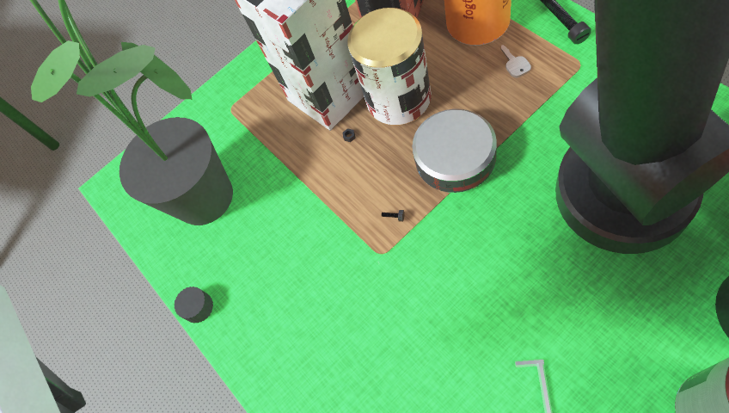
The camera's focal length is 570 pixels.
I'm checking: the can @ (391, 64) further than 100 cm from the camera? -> no
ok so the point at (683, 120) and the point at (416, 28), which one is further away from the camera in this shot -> the point at (416, 28)
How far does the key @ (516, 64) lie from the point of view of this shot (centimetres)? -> 64.1 cm
